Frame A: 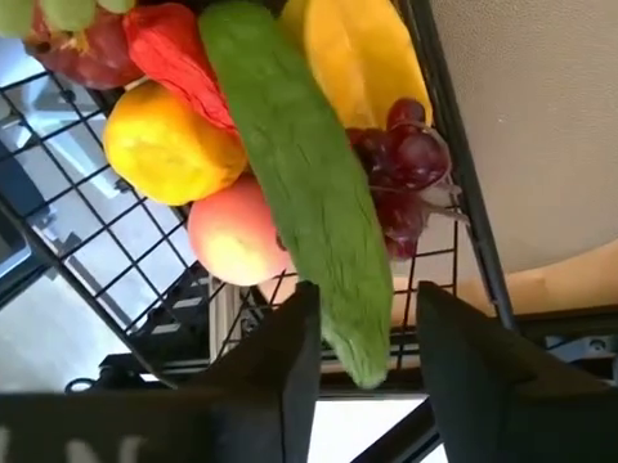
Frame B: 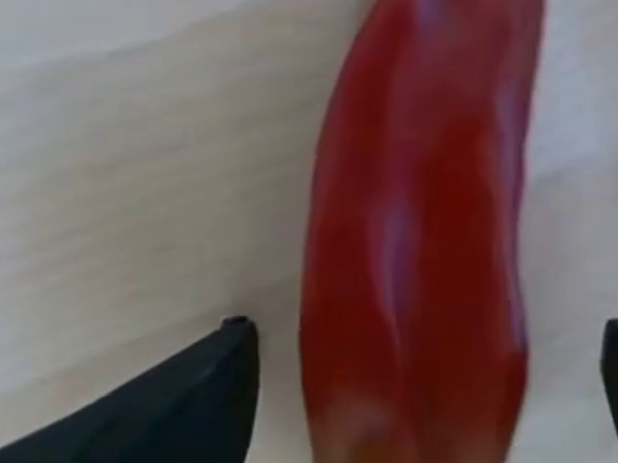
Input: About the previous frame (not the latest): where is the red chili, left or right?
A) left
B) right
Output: A
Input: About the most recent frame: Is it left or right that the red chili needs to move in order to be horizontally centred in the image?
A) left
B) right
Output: A
